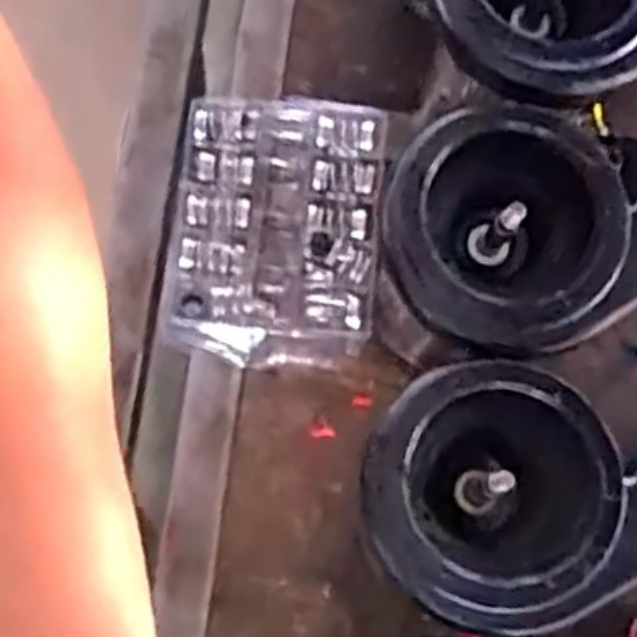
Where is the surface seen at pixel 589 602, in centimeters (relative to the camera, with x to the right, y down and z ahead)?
(11.7, 12.2, 40.9)

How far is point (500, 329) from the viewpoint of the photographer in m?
0.45

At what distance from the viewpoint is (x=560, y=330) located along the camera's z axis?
17.66 inches

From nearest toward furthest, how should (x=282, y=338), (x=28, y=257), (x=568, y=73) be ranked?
(x=28, y=257), (x=568, y=73), (x=282, y=338)

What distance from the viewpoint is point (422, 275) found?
1.504 feet

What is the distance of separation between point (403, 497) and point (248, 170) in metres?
0.28

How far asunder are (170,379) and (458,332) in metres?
0.39

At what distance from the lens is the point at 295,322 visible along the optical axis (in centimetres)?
59.3

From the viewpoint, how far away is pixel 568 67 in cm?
47.4

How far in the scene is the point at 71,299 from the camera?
336mm

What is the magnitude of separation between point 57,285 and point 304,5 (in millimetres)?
450

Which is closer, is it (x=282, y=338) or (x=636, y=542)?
(x=636, y=542)

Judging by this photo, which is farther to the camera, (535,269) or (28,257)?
(535,269)

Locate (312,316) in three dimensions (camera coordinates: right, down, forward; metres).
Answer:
(-0.004, -0.001, 0.598)

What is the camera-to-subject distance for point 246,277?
609mm

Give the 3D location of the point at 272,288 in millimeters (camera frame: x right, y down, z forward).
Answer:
(-29, -19, 605)

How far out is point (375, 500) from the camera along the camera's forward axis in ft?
1.41

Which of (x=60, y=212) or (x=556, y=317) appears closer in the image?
(x=60, y=212)

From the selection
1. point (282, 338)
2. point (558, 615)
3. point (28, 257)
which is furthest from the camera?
point (282, 338)

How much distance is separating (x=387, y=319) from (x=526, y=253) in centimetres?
12.6

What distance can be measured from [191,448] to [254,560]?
86 mm

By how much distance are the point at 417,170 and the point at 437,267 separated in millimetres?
47

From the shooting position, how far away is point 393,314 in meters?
0.59
